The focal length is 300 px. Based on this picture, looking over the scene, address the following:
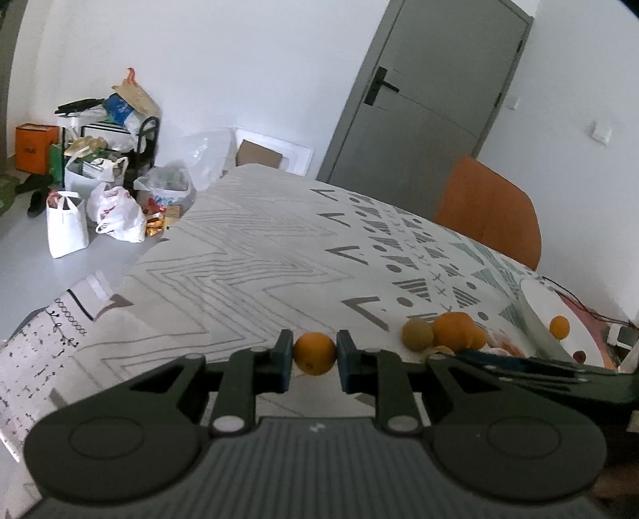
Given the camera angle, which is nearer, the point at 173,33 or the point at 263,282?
the point at 263,282

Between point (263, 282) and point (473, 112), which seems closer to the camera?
point (263, 282)

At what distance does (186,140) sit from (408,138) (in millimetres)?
1174

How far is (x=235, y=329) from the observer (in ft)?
0.58

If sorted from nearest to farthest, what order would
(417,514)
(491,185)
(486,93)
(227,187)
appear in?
(417,514), (227,187), (491,185), (486,93)

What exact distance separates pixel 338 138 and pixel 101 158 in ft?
4.03

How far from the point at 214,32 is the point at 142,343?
1717mm

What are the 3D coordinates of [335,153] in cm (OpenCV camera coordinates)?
(9.1, -60.5, 149.7)

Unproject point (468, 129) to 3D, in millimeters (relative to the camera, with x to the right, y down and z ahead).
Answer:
(880, -807, 1454)

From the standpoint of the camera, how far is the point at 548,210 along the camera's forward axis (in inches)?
38.22

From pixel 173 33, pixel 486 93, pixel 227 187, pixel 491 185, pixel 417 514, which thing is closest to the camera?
pixel 417 514

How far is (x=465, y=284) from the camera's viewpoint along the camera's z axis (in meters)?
0.34

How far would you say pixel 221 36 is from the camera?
1.18 meters

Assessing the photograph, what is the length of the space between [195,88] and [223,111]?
0.23m

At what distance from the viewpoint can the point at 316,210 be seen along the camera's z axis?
366 millimetres

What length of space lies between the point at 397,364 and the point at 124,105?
1.73 metres

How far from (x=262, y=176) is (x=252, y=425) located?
38.4cm

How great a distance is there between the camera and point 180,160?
55.29 inches

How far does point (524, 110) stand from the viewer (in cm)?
117.0

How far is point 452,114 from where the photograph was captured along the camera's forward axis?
1.41 metres

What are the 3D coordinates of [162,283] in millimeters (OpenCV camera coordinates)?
(-105, 11, 182)

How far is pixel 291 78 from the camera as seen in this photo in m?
1.32

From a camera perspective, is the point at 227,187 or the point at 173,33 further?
the point at 173,33
